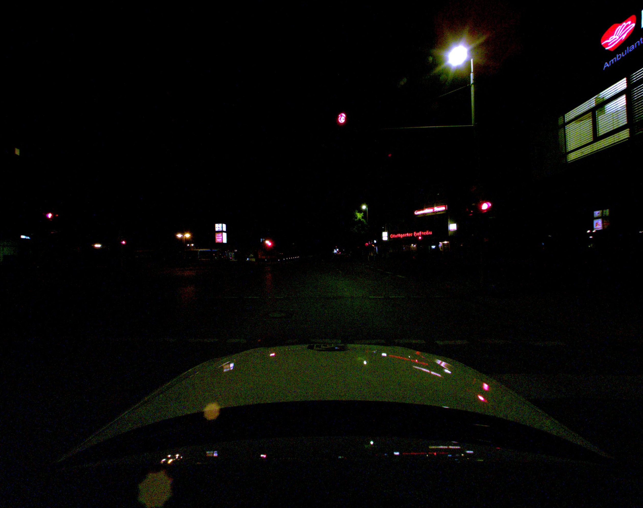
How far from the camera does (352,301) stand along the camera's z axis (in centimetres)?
741

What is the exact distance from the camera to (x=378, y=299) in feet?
25.7

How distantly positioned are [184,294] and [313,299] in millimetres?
5443

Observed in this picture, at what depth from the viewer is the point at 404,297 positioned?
8.16 m

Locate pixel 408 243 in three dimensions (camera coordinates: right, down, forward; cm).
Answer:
(1511, -174, 4309)

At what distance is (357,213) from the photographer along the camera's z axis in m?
37.8

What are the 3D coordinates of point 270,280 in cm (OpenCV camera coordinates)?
(-278, 142, 1358)

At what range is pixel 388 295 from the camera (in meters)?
8.46

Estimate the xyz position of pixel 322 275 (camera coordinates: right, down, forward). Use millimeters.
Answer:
(68, 1373, 16103)

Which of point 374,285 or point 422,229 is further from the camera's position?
point 422,229

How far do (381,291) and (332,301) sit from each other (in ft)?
9.14

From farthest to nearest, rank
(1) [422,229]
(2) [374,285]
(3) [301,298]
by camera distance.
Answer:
(1) [422,229] → (2) [374,285] → (3) [301,298]

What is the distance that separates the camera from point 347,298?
8032 mm

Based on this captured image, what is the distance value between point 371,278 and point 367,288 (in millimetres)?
3660

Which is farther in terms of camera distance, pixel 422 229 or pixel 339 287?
pixel 422 229

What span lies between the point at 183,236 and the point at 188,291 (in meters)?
21.8

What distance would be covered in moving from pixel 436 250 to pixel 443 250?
1302 millimetres

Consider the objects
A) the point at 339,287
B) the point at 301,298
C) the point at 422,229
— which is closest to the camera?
the point at 301,298

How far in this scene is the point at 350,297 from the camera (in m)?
8.24

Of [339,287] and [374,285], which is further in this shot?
[374,285]

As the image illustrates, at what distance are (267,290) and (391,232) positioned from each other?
33.3 meters

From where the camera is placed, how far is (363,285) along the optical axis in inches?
434

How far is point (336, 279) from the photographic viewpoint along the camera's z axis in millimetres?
13653
